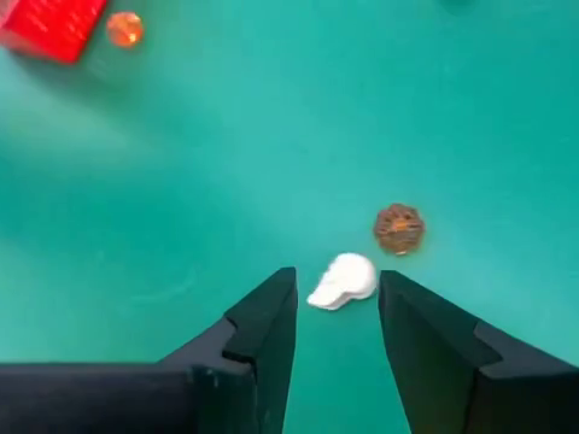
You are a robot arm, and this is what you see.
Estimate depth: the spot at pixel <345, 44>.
Maybe 0.241 m.
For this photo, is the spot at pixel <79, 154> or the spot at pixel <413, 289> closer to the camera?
The nearer one is the spot at pixel <413, 289>.
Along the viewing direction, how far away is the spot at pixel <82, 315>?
That's 0.241 m.
